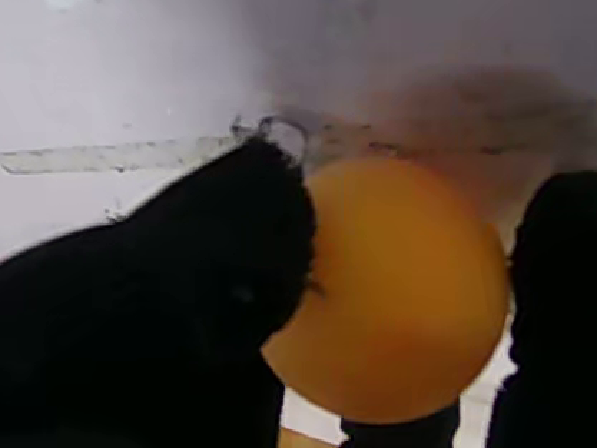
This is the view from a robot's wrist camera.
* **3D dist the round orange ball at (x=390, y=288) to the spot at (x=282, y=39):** 4cm
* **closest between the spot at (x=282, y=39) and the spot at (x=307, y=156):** The spot at (x=282, y=39)
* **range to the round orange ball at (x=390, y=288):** 11cm
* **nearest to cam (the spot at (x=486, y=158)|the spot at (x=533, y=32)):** The spot at (x=533, y=32)
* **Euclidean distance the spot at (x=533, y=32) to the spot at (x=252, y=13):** 4cm
